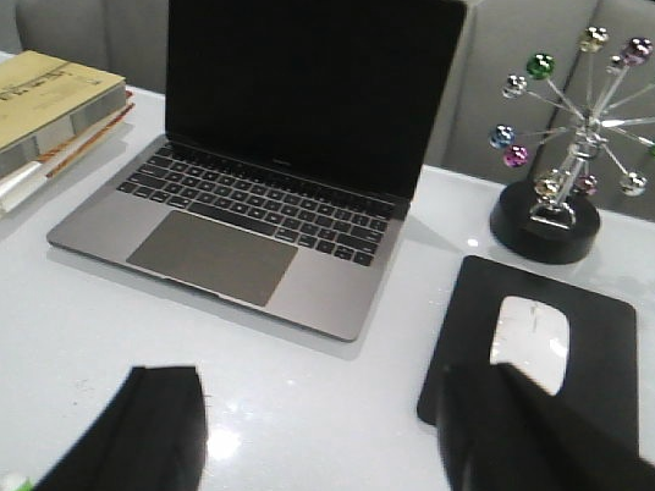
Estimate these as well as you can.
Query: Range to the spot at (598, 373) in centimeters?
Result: That's 50.9 cm.
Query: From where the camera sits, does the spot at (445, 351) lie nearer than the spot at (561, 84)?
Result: yes
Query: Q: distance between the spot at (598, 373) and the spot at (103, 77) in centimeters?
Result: Looks like 56.9 cm.
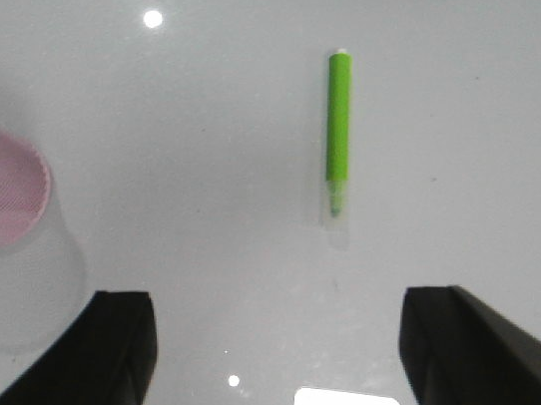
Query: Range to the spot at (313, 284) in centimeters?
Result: That's 34.4 cm.
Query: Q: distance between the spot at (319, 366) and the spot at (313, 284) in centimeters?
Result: Looks like 5.4 cm.
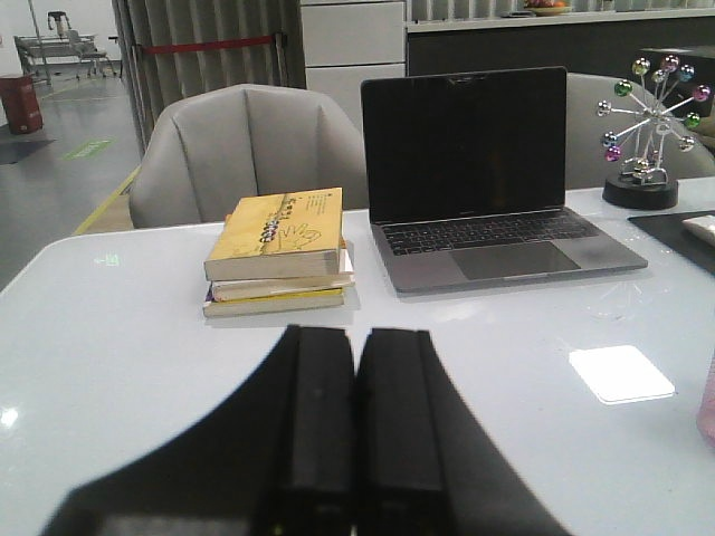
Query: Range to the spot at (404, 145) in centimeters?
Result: That's 78.0 cm.
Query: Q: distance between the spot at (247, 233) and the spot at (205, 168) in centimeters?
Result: Looks like 48.7 cm.
